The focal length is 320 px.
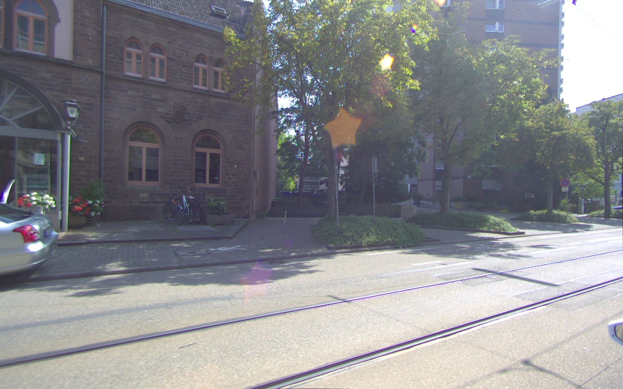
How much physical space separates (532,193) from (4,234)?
4080 cm

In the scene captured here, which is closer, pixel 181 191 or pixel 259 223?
pixel 181 191

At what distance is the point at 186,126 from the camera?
1340 centimetres

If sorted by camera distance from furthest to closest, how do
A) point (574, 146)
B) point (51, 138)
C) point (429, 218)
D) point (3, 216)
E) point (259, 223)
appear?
point (574, 146), point (429, 218), point (259, 223), point (51, 138), point (3, 216)

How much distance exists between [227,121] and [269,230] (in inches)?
211

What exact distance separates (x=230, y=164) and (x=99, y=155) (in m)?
4.92

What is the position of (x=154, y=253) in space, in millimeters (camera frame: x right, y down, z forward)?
(-3947, 1338, 7925)

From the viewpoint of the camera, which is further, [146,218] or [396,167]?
[396,167]

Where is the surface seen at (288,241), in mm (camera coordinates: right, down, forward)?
(-823, 1380, 10211)

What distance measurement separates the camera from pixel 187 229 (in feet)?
34.5

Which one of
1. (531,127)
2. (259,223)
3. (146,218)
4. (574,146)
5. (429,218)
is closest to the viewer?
(146,218)

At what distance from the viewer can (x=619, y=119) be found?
99.7 feet

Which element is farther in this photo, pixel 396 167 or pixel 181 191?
pixel 396 167

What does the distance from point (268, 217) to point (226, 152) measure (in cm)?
455

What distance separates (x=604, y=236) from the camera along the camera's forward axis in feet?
42.6

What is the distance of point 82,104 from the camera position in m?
11.2

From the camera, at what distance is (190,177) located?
44.5 ft

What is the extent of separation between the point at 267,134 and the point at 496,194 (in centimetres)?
3083

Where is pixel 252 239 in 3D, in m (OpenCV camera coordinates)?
(-1.99, 1.31, 10.34)

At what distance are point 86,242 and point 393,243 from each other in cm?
891

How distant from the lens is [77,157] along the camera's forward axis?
1116 centimetres

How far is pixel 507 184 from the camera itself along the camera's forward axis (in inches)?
1617

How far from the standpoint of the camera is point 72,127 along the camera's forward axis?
1107 centimetres
